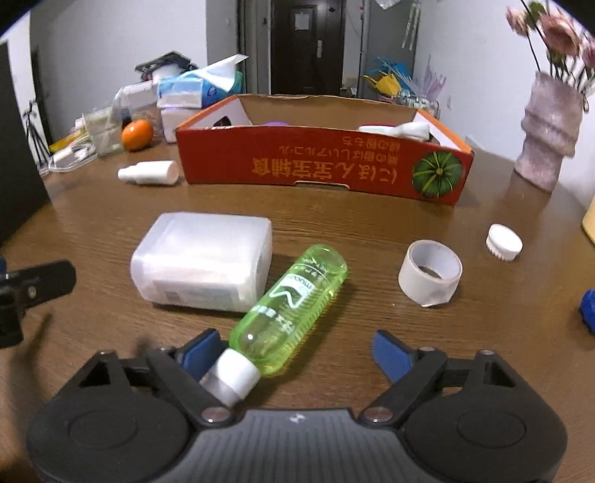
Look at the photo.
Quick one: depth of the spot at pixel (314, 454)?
The depth is 4.4cm.

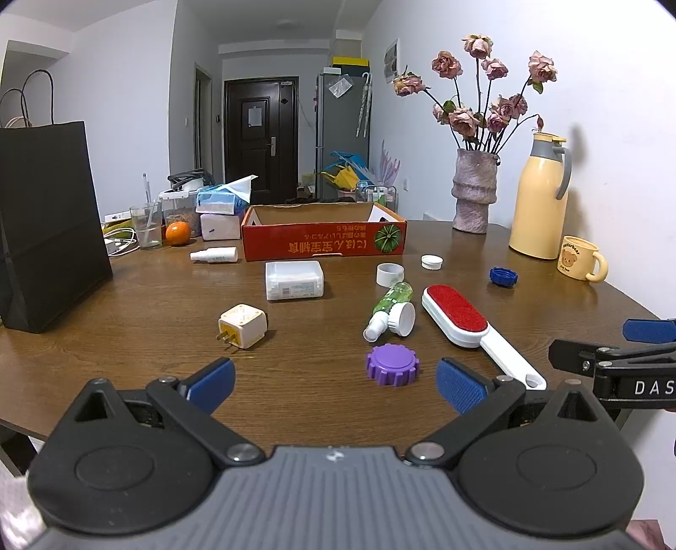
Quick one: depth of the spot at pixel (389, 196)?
The depth is 233.7cm.

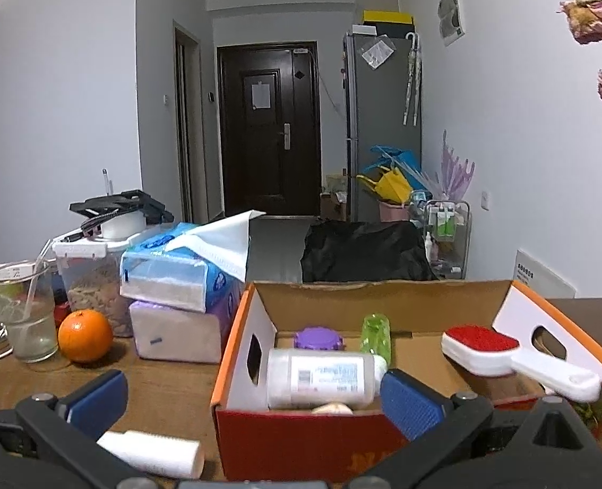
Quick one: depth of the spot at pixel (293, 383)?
The depth is 28.2cm.

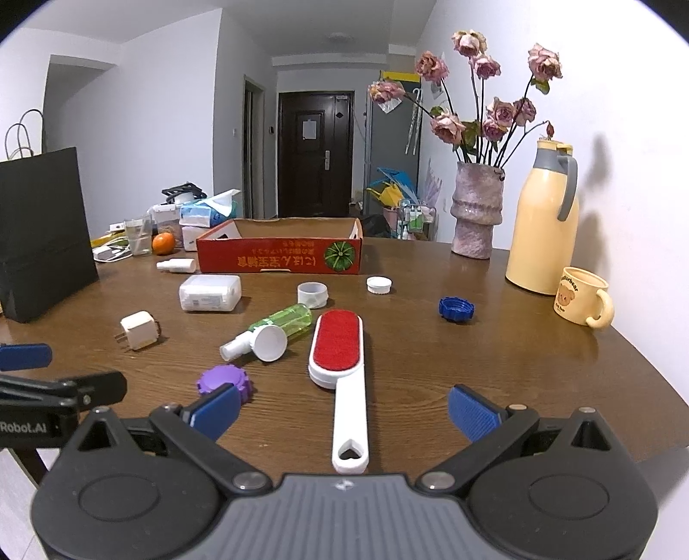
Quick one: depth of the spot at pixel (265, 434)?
The depth is 25.6cm.

